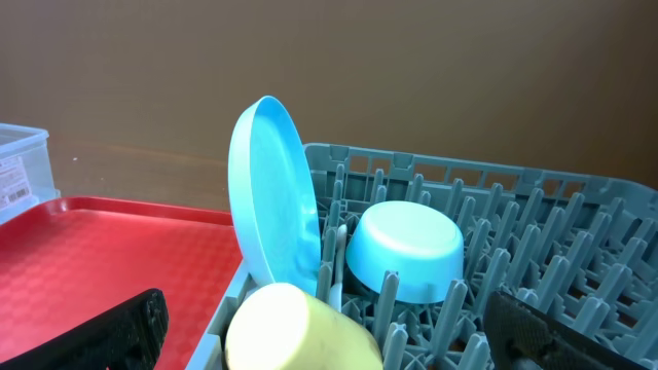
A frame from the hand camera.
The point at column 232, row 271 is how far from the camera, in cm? about 36.9 cm
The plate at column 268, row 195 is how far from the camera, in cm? about 30.1 cm
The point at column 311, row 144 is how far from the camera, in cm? about 48.8 cm
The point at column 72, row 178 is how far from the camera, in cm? about 54.2 cm
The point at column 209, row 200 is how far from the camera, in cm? about 51.4 cm
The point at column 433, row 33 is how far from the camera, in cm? about 50.0 cm
